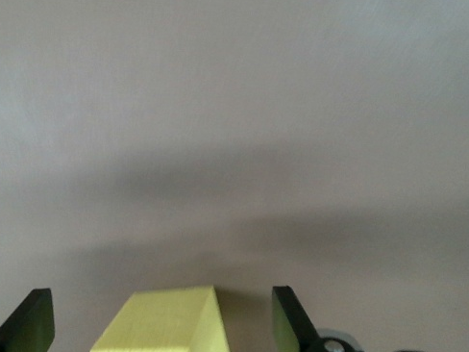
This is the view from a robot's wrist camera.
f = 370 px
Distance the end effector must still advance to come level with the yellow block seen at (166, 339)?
~1.9 centimetres
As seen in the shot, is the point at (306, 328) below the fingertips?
yes
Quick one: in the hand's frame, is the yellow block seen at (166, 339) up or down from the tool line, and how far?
down 3.4 centimetres
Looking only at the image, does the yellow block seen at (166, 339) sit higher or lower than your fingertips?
lower
